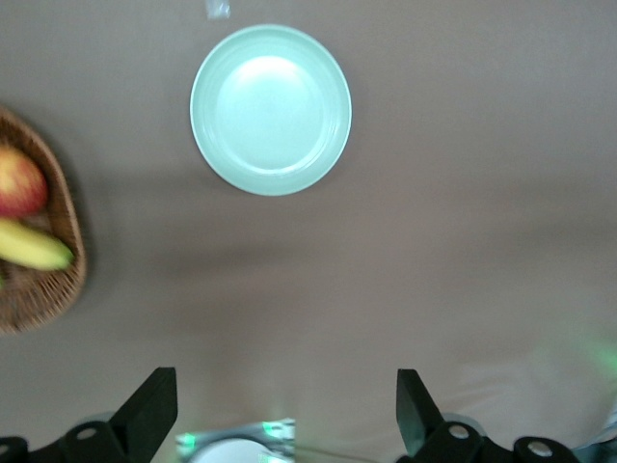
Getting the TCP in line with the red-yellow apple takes 28.9 cm to the left and 9.9 cm up.
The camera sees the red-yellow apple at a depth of 38.3 cm.
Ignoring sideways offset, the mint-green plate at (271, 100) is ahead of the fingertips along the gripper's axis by 32.3 cm.
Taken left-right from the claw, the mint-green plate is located 4.1 cm to the left.
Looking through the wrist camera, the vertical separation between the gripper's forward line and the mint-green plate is 20.4 cm up.
